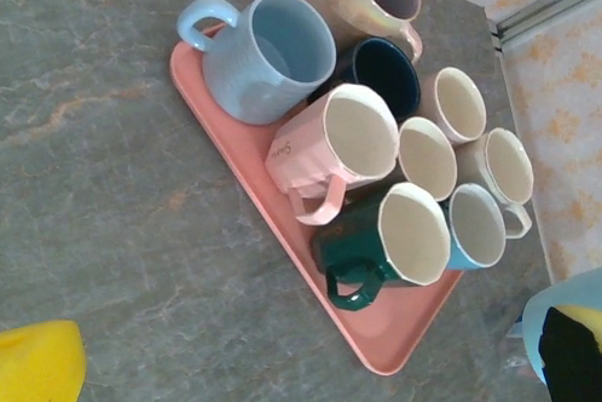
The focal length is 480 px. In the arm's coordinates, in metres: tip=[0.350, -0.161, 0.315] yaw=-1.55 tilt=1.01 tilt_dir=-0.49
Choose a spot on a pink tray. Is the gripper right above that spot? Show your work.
Pink tray: pixel (383, 332)
Where the gripper would land: (45, 340)
Offset right in the picture: about 0.310 m
Offset up in the picture: about 0.007 m
Picture right, in the arm's axes = (cos(yaw), sin(yaw)) = (cos(-1.55), sin(-1.55)) = (0.021, -1.000)
Picture up, in the arm's axes = (-sin(yaw), cos(yaw)) = (1.000, 0.021)
Move = offset right * picture right + offset up * picture up = 0.310 * (0.021, -1.000) + 0.007 * (1.000, 0.021) = (0.014, -0.310) m
Goal = tip + move = (0.350, -0.161) + (0.014, -0.310) = (0.364, -0.471) m
Distance to move = sqrt(0.014^2 + (-0.310)^2) = 0.310 m
Lined up (within 0.02 m)? 0.310 >= 0.02, so no
